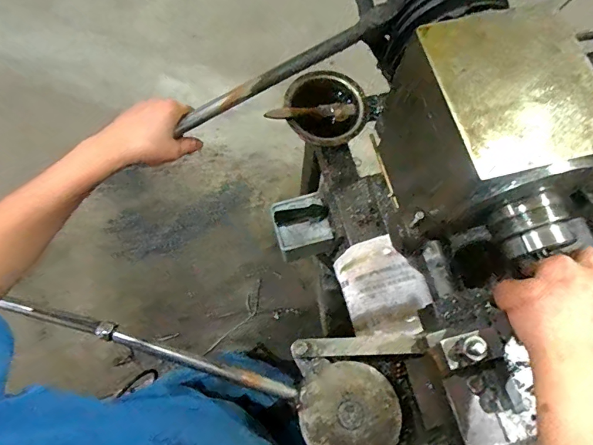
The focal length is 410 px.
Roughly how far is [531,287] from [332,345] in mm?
195

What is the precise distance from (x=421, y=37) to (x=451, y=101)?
0.073 m

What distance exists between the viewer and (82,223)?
145.7 centimetres

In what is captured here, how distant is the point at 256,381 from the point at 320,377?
0.068 meters

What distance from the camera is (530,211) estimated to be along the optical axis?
40.1 cm

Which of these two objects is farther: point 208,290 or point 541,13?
point 208,290

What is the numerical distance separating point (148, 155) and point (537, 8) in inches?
17.20

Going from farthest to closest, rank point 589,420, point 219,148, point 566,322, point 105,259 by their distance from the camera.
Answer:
point 219,148 → point 105,259 → point 566,322 → point 589,420

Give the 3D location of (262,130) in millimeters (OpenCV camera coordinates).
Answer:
(-124, -339, 1508)

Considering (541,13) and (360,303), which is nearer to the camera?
(541,13)

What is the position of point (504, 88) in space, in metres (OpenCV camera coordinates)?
(0.197, -0.127, 0.390)

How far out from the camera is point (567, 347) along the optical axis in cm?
31.3

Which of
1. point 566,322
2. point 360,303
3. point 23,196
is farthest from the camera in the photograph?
point 360,303

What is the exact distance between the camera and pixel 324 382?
0.421 metres

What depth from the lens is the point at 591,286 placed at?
1.093 feet

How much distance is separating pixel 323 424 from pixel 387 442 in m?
0.064

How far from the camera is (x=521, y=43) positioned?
0.408 metres

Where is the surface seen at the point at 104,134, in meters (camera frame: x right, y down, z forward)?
(-0.198, -0.091, 0.424)

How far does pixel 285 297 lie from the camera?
53.13 inches

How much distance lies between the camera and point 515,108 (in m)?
0.383

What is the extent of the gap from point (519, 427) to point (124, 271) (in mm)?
1172

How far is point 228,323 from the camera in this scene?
1291mm
